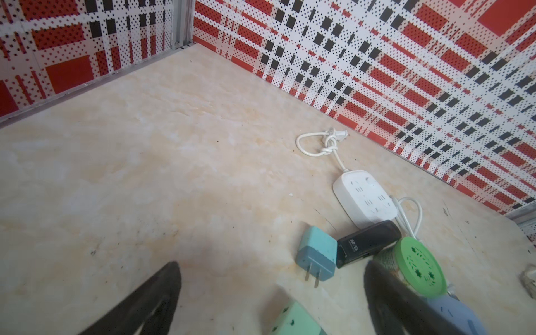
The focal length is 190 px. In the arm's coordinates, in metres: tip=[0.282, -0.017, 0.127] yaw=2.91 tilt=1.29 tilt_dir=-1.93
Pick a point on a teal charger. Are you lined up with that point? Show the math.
Teal charger: pixel (317, 250)
Spot straight below the gripper: (220, 319)
Gap right in the image ≈ 0.097 m
Gap up in the image ≈ 0.062 m
Image right, in the arm's axes = (cos(yaw), sin(yaw)) = (cos(2.91), sin(2.91)) = (-0.973, 0.230)
Image up, in the arm's axes = (-sin(yaw), cos(yaw)) = (-0.230, -0.973)
Move = gap right · image right + gap up · image up = 0.097 · (-0.973, 0.230) + 0.062 · (-0.230, -0.973) = (-0.109, -0.038) m
Target = tip + move = (0.282, -0.017) + (-0.109, -0.038) = (0.173, -0.055) m
Length of the move = √((-0.109)² + (-0.038)²) = 0.115 m
Lined up (within 0.02 m)? 0.115 ≥ 0.02, so no
